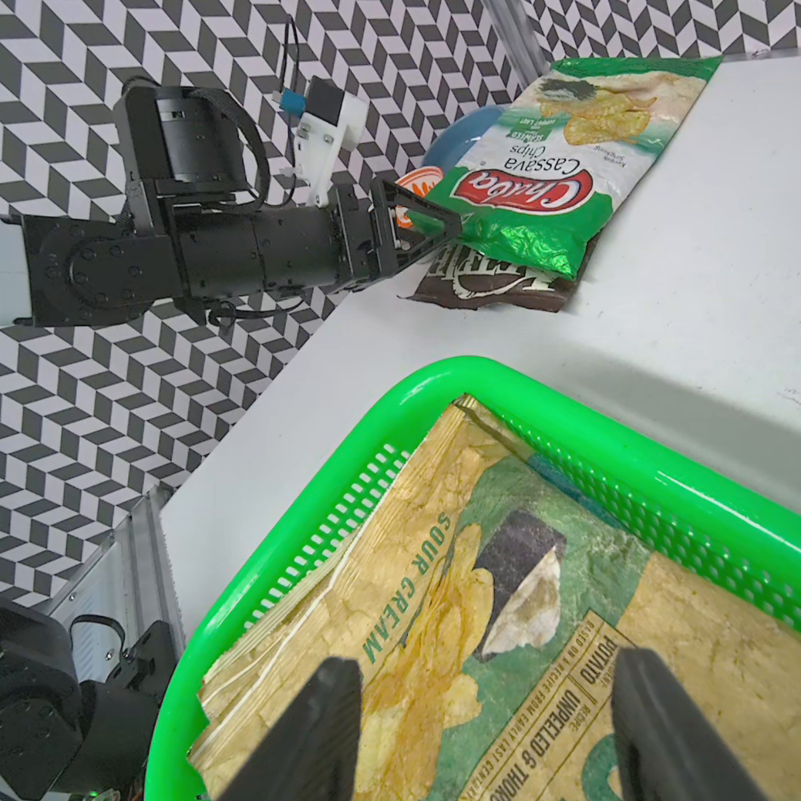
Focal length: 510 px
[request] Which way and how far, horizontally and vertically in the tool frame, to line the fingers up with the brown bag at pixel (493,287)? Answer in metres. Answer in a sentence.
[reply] You'd move 0.035 m right and 0.048 m down.
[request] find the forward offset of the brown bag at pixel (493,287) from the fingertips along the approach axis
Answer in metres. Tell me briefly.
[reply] 0.364 m from the fingertips.
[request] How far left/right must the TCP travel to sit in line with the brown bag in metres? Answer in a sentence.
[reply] It comes to 0.035 m right.
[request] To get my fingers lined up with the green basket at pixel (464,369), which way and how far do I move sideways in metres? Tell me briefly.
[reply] Estimate: 0.007 m right.
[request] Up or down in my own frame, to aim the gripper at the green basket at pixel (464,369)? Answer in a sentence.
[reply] Shift down.
